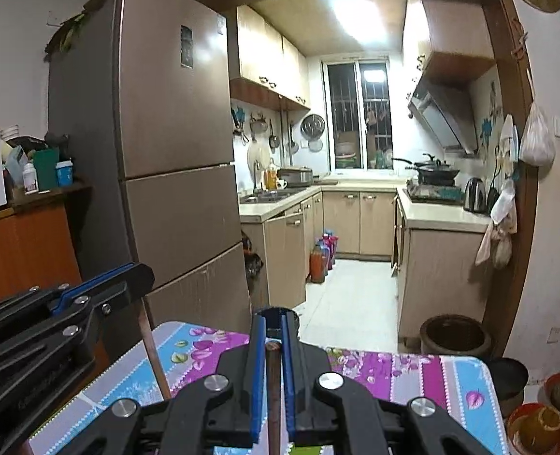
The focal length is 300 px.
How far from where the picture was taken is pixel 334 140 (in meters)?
3.384

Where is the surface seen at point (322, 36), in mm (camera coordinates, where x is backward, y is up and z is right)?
(-2485, 1907, 426)

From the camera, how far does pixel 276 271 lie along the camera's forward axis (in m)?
1.852

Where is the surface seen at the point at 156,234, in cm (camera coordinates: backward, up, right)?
(-85.8, -1.7, -37.8)

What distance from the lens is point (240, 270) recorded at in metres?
1.312

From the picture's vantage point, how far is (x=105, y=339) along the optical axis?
39.74 inches

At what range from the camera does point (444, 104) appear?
1.681m

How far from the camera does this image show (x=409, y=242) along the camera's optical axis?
1416 mm

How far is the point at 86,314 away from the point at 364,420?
11.4 centimetres

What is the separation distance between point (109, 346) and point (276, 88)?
7.000 ft

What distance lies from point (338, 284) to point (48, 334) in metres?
2.578

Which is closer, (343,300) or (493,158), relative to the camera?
(493,158)

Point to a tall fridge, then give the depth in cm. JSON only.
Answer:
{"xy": [171, 166], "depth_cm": 89.5}

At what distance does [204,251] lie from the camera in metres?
1.067

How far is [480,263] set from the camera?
1.203 metres

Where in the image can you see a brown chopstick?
[273,437]

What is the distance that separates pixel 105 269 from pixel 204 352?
565 mm

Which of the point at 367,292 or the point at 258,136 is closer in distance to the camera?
the point at 367,292

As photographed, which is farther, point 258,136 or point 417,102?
point 258,136
